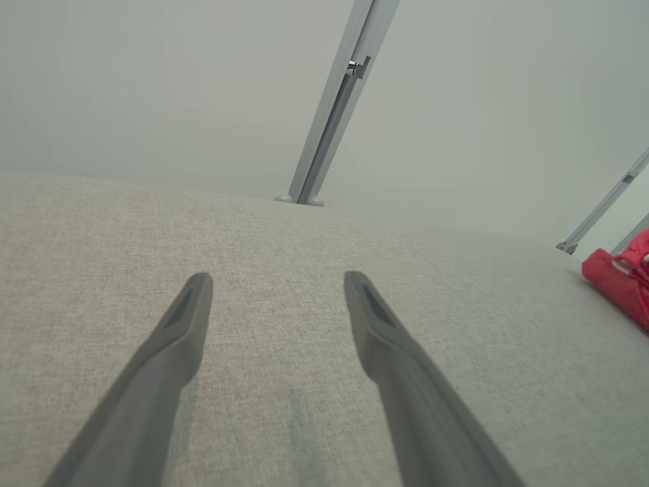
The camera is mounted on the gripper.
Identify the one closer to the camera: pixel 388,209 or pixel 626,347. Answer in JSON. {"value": "pixel 626,347"}
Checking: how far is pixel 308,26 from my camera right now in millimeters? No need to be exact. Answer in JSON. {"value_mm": 494}
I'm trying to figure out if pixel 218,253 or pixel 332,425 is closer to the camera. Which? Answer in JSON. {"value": "pixel 332,425"}
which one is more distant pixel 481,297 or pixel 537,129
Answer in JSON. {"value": "pixel 537,129"}
